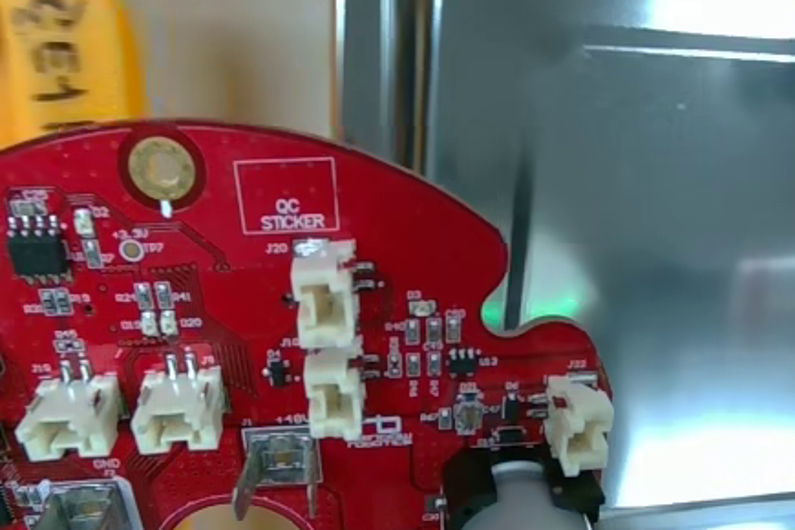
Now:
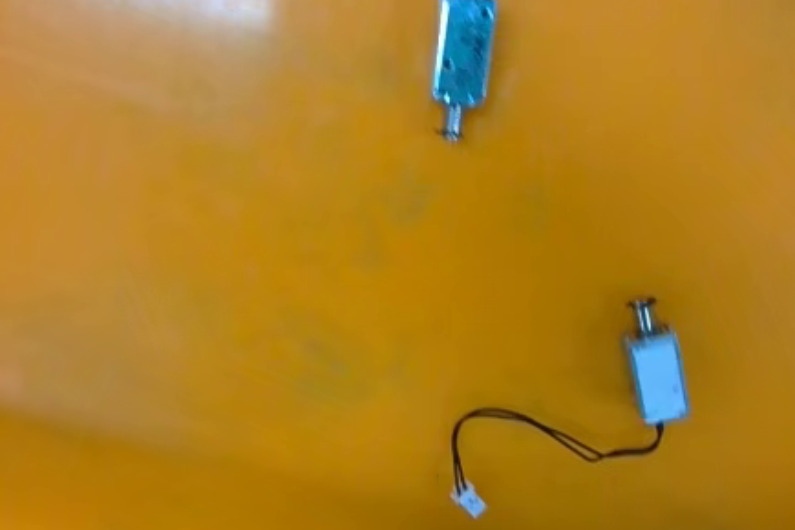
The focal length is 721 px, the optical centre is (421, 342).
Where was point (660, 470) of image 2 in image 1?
out of view
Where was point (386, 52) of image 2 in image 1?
out of view
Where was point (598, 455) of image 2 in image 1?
out of view
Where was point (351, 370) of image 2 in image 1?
out of view
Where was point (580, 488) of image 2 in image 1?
out of view
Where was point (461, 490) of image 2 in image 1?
out of view
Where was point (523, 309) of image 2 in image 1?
out of view
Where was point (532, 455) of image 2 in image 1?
out of view
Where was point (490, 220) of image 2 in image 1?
out of view
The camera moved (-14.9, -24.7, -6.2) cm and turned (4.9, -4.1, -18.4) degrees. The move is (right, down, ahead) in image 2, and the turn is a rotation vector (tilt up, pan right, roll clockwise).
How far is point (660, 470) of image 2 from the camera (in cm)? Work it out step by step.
Match in image 1: out of view, so can't triangulate
Depth ≈ 18.3 cm
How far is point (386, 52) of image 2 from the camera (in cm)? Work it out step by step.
Match in image 1: out of view, so can't triangulate
Depth ≈ 14.9 cm
